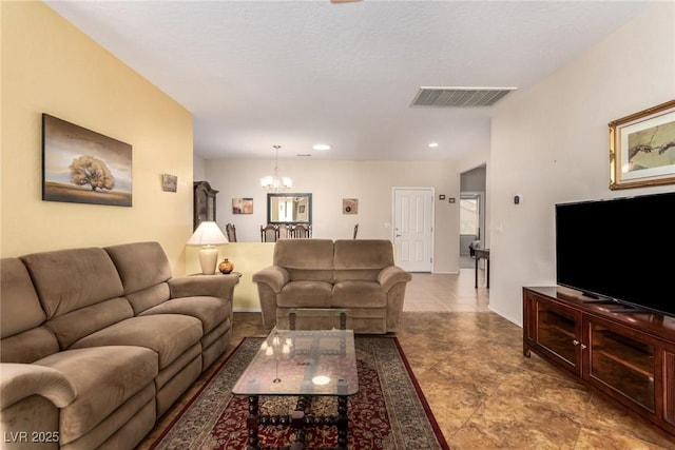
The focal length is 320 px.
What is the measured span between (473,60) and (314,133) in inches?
107

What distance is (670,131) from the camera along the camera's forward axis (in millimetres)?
2012

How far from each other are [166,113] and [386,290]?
3090 millimetres

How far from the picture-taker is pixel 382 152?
252 inches

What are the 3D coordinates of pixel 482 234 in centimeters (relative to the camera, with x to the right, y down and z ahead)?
(441, 29, 970)

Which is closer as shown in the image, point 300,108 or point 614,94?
point 614,94

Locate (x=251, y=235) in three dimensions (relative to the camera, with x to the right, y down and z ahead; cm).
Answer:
(-199, 24, 739)

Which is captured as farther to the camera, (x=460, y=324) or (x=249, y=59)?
(x=460, y=324)

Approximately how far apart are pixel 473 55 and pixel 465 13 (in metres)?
0.61

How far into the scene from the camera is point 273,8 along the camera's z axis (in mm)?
2102

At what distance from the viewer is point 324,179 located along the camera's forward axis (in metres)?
7.33

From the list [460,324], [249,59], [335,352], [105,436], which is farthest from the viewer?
[460,324]

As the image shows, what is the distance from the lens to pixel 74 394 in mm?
1293

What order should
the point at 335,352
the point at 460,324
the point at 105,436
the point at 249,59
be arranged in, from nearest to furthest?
the point at 105,436, the point at 335,352, the point at 249,59, the point at 460,324

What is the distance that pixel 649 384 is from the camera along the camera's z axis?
1.76 metres

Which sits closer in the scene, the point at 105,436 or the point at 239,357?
the point at 105,436

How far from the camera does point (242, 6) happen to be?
2.08 metres

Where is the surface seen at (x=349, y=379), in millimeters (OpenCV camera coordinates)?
(64, 820, 1686)

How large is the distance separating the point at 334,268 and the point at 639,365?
108 inches

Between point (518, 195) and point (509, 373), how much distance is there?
80.4 inches

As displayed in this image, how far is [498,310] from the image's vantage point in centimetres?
410

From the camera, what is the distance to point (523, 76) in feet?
10.1

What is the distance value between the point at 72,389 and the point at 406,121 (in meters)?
4.31
